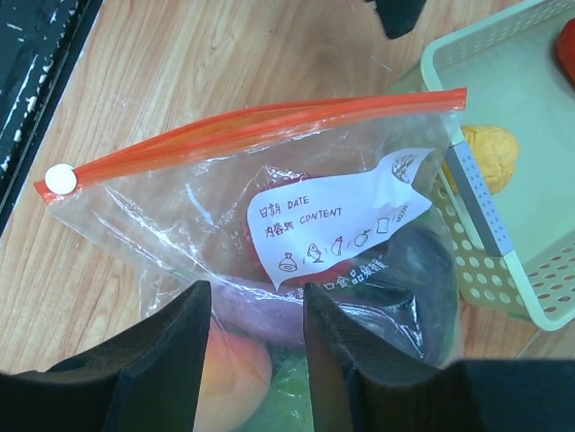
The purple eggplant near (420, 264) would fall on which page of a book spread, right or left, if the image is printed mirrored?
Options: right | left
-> left
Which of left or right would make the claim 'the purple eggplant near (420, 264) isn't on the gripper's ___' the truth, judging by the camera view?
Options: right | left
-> left
